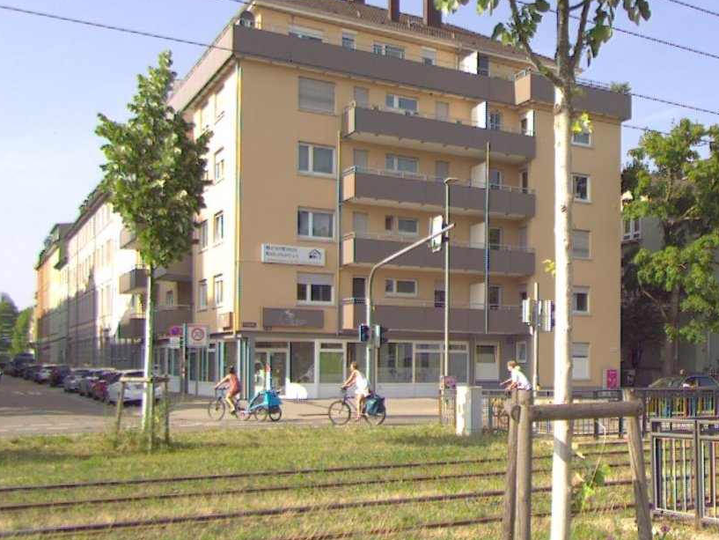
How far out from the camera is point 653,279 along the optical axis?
4501 centimetres

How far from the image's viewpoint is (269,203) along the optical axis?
3853 centimetres

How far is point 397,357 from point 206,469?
2922 cm

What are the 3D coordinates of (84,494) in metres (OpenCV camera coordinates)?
(-3.00, 2.38, 9.85)

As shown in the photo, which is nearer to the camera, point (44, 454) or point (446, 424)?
point (44, 454)

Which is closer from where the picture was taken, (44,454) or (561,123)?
(561,123)

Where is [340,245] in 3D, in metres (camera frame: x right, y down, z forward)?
(-0.79, -1.01, 39.15)

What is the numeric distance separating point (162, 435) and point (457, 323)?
88.4 feet

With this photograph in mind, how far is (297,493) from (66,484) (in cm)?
291

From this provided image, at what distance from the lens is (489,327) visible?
139 ft

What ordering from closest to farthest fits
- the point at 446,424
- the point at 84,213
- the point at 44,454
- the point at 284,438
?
the point at 44,454 < the point at 284,438 < the point at 446,424 < the point at 84,213

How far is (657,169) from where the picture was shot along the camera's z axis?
42.1 metres

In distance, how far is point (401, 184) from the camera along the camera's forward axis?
39476 millimetres

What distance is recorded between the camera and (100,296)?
72815 millimetres

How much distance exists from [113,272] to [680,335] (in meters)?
41.2

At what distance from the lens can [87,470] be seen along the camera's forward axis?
11.8 m

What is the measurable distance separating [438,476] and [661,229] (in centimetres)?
3693

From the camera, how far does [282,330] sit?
39.5 m

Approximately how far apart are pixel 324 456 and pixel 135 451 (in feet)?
9.69

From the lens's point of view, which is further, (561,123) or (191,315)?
(191,315)

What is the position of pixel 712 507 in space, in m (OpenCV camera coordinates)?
(3.34, 2.16, 7.73)

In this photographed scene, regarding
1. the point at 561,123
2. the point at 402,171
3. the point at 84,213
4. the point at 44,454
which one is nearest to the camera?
the point at 561,123

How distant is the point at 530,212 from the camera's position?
42.2m
